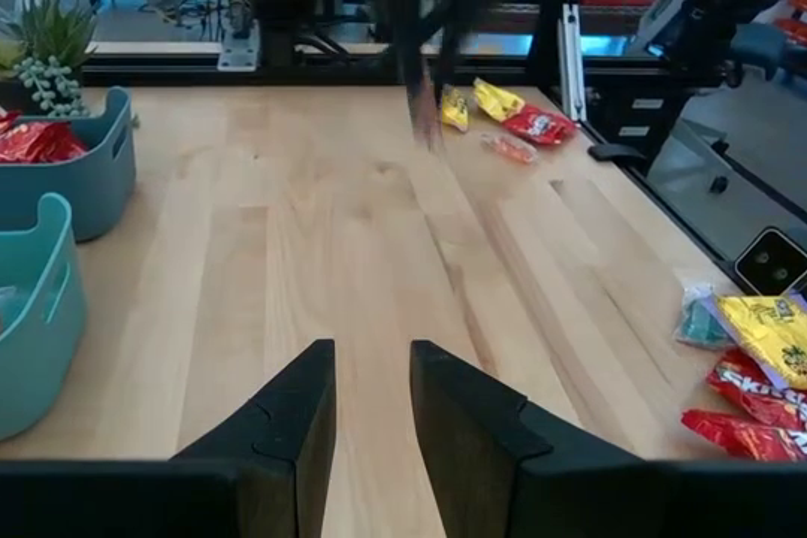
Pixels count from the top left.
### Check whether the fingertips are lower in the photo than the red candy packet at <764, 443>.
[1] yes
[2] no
2

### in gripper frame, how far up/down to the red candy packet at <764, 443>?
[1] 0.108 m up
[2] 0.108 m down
2

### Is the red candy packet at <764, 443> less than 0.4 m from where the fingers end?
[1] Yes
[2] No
1

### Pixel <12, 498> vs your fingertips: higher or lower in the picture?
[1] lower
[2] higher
1

